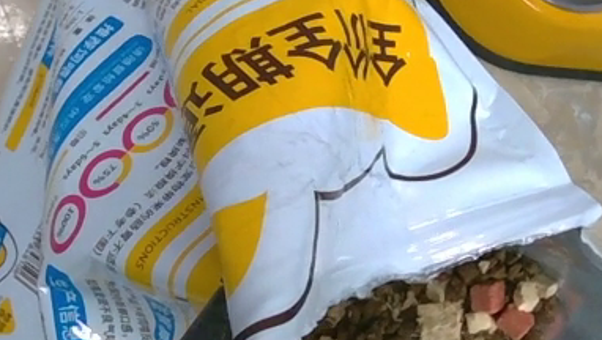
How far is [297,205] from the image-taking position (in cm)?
13.1

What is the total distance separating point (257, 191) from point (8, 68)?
0.301 meters

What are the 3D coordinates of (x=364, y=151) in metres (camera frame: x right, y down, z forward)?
(0.014, -0.004, 0.149)

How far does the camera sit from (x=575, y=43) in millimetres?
465

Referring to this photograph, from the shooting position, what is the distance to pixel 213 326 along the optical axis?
0.382 ft

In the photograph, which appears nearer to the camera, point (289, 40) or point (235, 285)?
point (235, 285)

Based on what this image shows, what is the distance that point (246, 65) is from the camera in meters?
0.151

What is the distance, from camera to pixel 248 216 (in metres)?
0.128

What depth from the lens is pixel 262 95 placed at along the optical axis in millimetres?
146

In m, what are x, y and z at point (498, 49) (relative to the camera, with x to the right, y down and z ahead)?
(0.135, -0.082, 0.472)

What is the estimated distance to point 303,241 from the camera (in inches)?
4.96

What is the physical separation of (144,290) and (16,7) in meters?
0.277

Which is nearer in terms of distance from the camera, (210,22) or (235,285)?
(235,285)

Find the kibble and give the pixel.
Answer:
(440, 314)

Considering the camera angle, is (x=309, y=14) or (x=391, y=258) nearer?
(x=391, y=258)

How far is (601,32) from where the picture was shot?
45.7 centimetres

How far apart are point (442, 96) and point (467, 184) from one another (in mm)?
24
